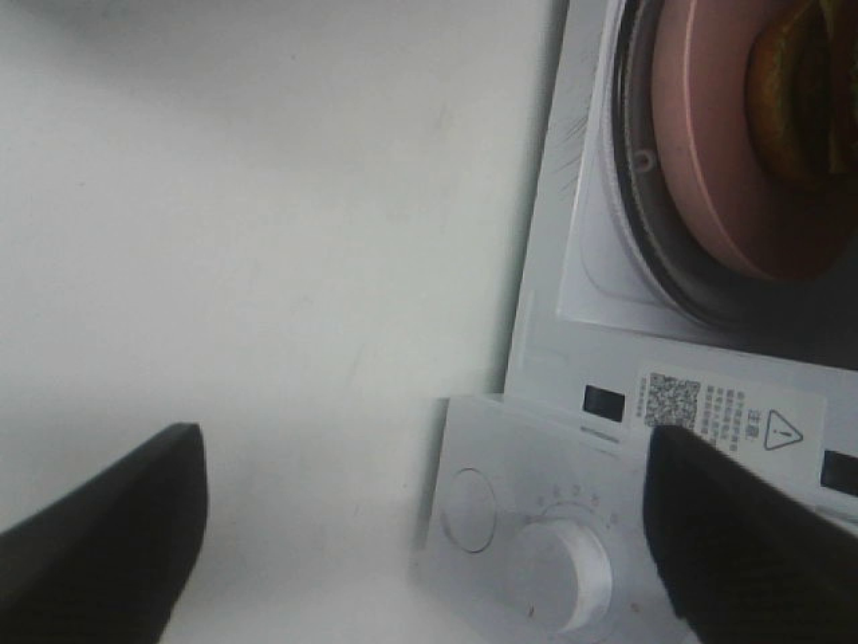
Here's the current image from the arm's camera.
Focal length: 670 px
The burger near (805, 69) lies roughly 35.1 centimetres from the fingertips.
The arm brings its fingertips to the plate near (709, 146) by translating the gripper 15.7 centimetres to the right, 1.8 centimetres up and 26.5 centimetres forward.
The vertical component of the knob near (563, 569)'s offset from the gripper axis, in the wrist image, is 10.3 centimetres down.
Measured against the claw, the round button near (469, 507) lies right.
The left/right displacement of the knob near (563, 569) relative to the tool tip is 4.9 centimetres to the right.
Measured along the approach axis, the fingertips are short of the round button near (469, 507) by 15.4 centimetres.
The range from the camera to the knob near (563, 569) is 23.8 centimetres.
